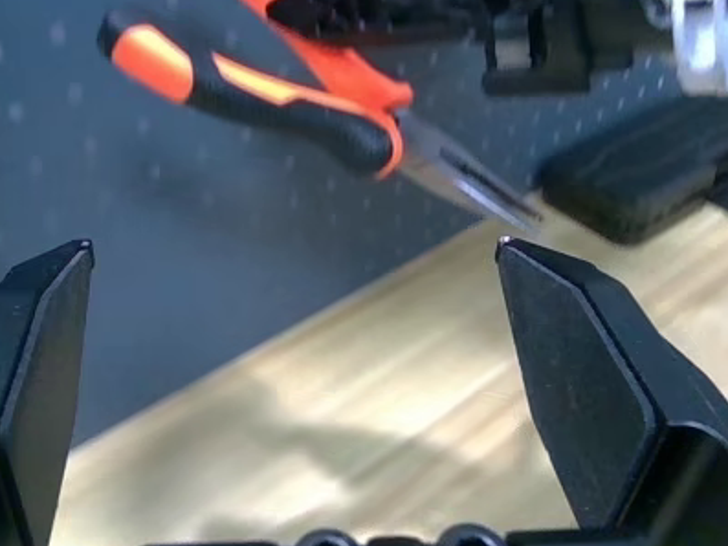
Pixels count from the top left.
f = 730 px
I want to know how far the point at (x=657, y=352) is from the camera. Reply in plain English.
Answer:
Roughly 9.6 centimetres.
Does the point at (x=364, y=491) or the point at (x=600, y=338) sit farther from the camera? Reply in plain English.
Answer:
The point at (x=364, y=491) is further.
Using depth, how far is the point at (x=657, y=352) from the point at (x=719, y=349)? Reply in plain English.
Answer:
Roughly 40.1 centimetres in a straight line.
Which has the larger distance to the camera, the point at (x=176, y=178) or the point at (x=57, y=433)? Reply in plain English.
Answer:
The point at (x=176, y=178) is deeper.
